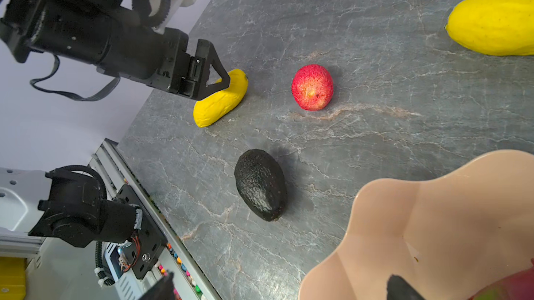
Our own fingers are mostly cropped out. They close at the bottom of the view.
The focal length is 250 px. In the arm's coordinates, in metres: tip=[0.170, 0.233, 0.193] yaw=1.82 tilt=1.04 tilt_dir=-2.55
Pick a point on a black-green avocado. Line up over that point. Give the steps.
Black-green avocado: at (260, 183)
Where the gripper would land: (365, 287)
Error right in the image: about -0.098 m
Error up in the image: about 0.102 m
Image right, in the arm's axes = (cos(yaw), sin(yaw)) = (cos(1.82), sin(1.82)) = (-0.247, 0.969)
Image up, in the arm's axes = (-sin(yaw), cos(yaw)) = (-0.969, -0.247)
Move = error right * image right + error up * image up = -0.098 * (-0.247, 0.969) + 0.102 * (-0.969, -0.247) = (-0.075, -0.120) m
Target = tip + move = (0.170, 0.233) + (-0.075, -0.120) = (0.095, 0.113) m
Distance to move = sqrt((-0.075)^2 + (-0.120)^2) = 0.142 m
Lined up to begin with (within 0.02 m)? 0.142 >= 0.02, so no
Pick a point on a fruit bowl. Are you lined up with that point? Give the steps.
Fruit bowl: at (452, 232)
Where the gripper would land: (365, 287)
Error right in the image: about 0.075 m
Error up in the image: about 0.038 m
Image right, in the arm's axes = (cos(yaw), sin(yaw)) = (cos(1.82), sin(1.82)) = (-0.247, 0.969)
Image up, in the arm's axes = (-sin(yaw), cos(yaw)) = (-0.969, -0.247)
Move = error right * image right + error up * image up = 0.075 * (-0.247, 0.969) + 0.038 * (-0.969, -0.247) = (-0.055, 0.063) m
Target = tip + move = (0.170, 0.233) + (-0.055, 0.063) = (0.115, 0.296) m
Distance to move = sqrt((-0.055)^2 + 0.063^2) = 0.084 m
Lined up (within 0.02 m)? 0.084 >= 0.02, so no
